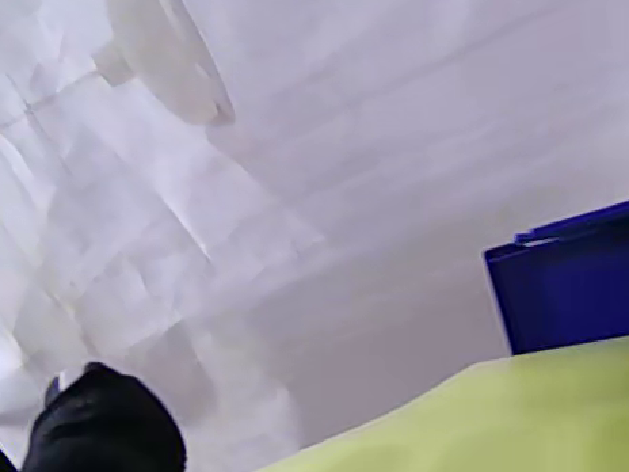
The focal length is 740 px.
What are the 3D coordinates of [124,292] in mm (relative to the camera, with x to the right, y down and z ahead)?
(-175, 56, 715)

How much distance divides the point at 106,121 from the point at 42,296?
0.207m

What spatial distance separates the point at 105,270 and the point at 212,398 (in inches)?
6.26

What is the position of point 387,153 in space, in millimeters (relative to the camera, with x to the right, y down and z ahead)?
(58, -61, 588)

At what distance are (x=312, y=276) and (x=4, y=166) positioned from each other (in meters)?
0.291

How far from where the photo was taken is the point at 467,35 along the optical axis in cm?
53.8

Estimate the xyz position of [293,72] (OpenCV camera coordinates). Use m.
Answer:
(-0.013, -0.118, 0.582)

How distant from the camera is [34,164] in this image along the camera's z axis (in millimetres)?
692

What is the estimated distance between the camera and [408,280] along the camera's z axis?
2.060ft

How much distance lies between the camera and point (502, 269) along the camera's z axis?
0.304 meters

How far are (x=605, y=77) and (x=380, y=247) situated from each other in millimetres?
215

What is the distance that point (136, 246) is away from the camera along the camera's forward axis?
0.689m

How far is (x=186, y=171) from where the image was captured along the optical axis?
64.1 cm

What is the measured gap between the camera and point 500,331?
0.627m

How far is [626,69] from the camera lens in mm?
516

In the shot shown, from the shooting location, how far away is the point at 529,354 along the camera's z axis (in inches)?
11.15

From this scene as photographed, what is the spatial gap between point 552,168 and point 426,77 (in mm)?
116
